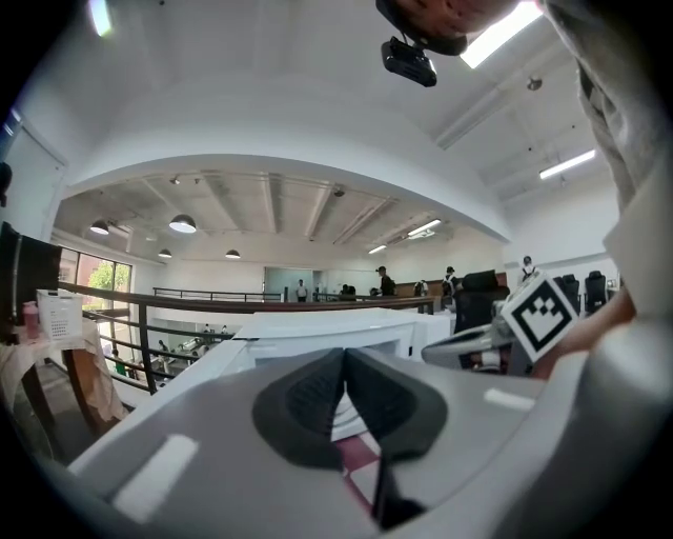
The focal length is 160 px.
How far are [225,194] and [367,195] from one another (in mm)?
3939

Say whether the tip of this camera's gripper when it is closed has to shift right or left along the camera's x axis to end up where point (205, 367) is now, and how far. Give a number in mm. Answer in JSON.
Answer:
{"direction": "left", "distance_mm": 133}

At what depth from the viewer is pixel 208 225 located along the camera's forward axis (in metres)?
4.617

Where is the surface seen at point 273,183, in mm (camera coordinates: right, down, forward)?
(-1643, -2156, 3561)

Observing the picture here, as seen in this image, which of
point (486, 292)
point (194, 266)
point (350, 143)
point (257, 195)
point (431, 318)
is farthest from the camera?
point (194, 266)

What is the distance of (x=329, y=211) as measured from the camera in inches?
188.35

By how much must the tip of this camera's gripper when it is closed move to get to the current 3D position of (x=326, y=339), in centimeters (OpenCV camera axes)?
(-2.8, 6.2, 13.6)

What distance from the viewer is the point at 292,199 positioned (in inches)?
170.09

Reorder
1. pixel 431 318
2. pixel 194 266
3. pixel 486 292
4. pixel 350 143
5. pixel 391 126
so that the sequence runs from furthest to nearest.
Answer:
pixel 194 266
pixel 391 126
pixel 350 143
pixel 486 292
pixel 431 318

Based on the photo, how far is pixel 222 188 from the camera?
3.404 metres

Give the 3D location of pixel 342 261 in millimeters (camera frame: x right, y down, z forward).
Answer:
(117, -268, 5719)

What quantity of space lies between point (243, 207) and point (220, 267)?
7.356ft

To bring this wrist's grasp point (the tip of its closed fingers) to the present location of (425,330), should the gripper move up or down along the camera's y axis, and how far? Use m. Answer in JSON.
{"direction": "down", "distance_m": 0.075}

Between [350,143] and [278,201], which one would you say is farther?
[278,201]

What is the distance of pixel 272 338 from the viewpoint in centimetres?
21.7

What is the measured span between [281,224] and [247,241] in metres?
1.365

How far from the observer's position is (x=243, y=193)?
3749mm

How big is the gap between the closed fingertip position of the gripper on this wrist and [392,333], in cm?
22.2

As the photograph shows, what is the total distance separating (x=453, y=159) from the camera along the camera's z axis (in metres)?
2.195

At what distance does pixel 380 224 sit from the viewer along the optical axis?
5.173 m

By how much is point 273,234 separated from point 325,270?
2335 millimetres

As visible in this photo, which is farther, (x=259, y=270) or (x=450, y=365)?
(x=259, y=270)

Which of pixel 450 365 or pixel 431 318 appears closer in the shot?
pixel 450 365

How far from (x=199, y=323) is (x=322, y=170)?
6368 millimetres

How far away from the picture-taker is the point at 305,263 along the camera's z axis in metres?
5.725

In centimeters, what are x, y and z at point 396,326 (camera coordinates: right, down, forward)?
(11.7, 11.7, 29.9)

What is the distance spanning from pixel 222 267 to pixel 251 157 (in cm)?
509.5
